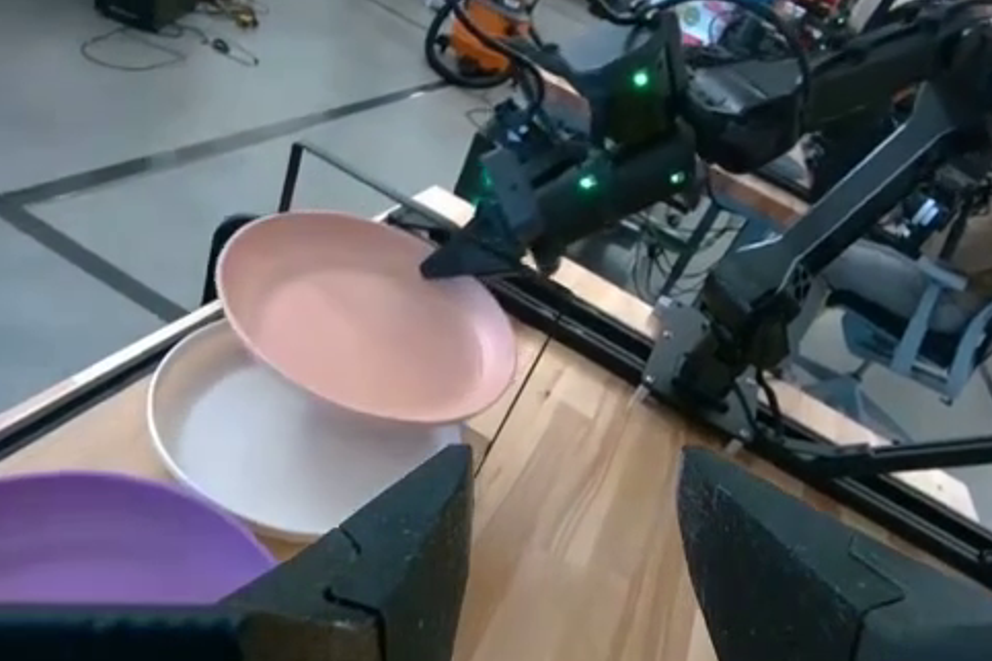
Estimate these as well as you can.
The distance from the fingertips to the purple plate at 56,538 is 28.9 centimeters.
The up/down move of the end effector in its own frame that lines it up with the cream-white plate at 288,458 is 13.9 centimeters down.
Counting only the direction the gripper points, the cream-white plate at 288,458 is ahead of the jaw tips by 26.2 centimeters.
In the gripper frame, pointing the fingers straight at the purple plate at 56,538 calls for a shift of 21.7 centimeters left and 11.8 centimeters down.
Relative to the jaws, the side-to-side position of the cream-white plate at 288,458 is 15.4 centimeters left.
